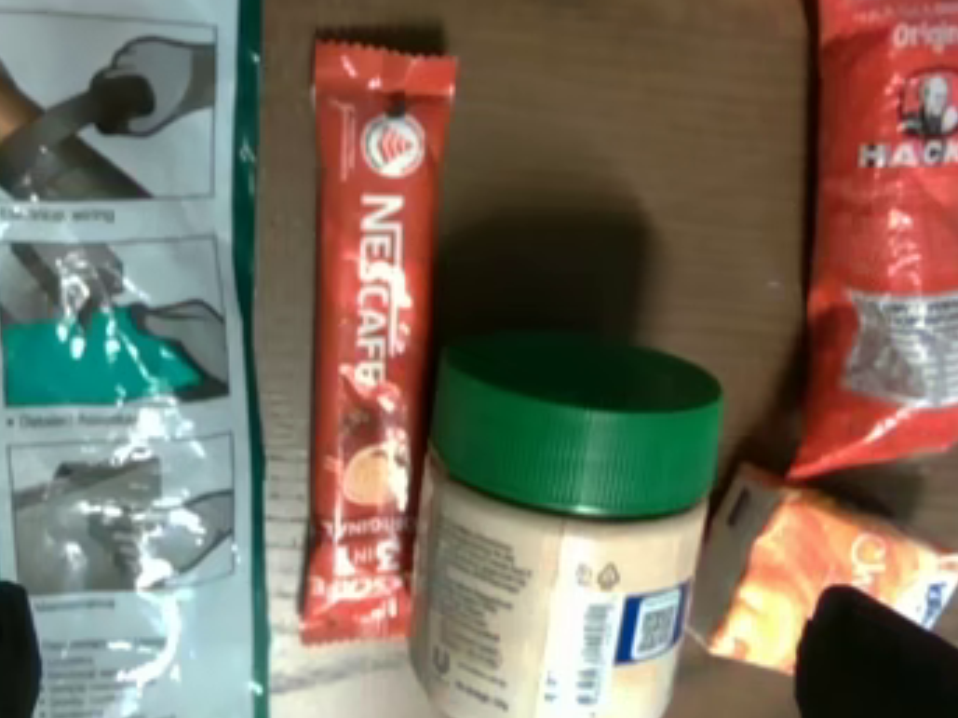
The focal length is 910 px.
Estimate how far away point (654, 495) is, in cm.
18.7
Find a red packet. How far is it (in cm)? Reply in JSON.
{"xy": [384, 90], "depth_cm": 21.0}
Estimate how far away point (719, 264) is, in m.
0.25
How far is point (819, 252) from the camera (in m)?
0.24
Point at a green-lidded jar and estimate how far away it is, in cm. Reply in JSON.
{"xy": [576, 434], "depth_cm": 18.3}
